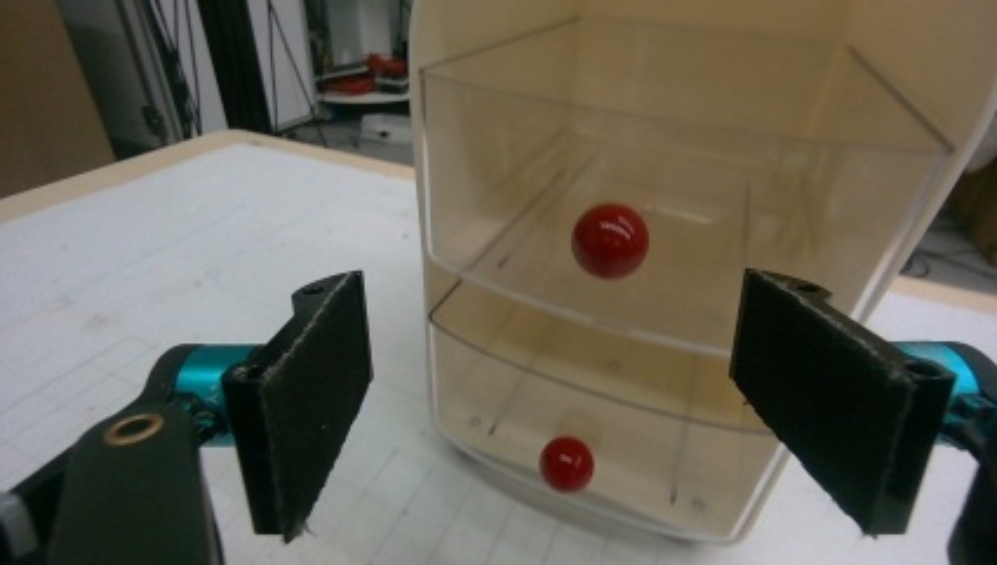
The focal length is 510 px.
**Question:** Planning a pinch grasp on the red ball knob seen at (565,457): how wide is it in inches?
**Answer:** 0.7

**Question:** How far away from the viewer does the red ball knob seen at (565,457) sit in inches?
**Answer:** 6.2

